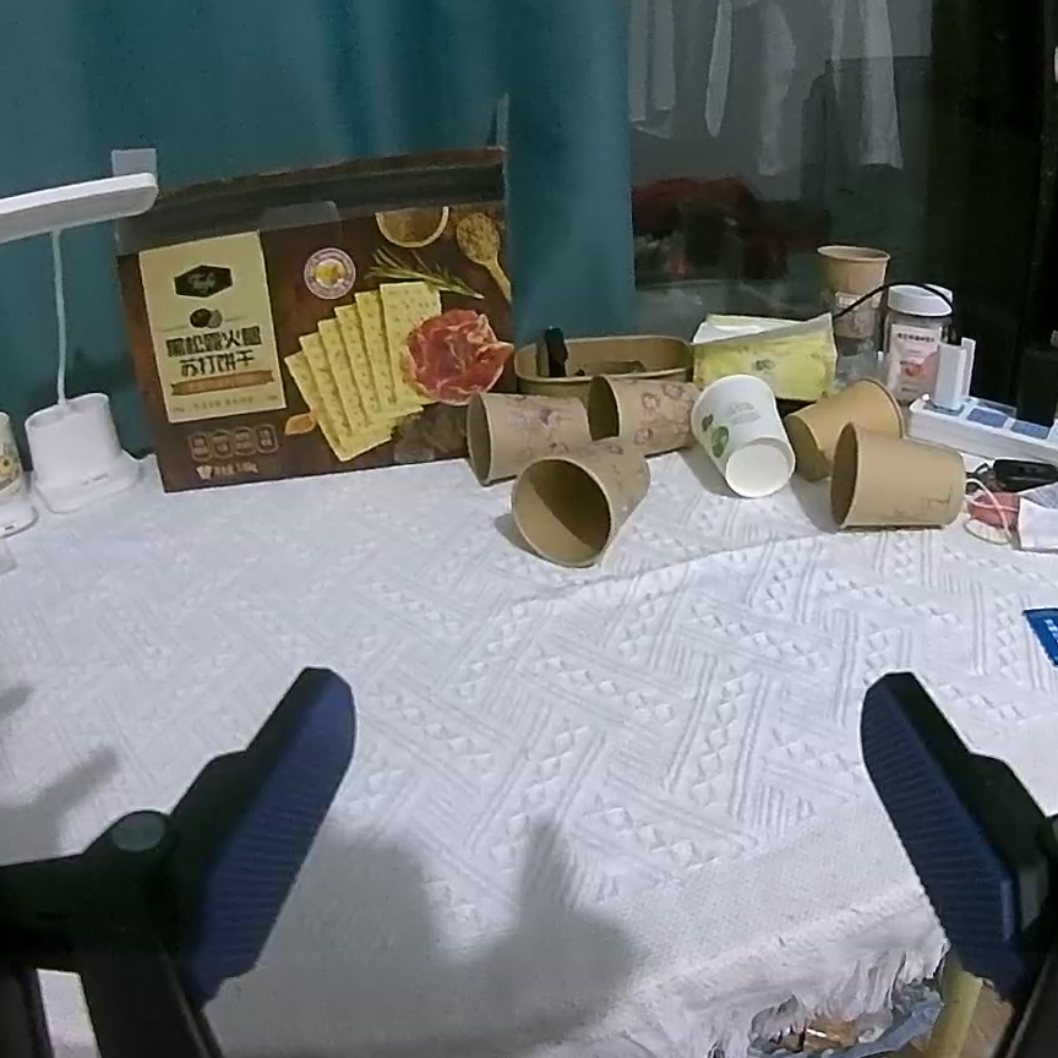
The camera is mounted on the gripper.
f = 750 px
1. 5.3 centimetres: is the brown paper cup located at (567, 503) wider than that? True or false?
true
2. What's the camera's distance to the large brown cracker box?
about 57.3 centimetres
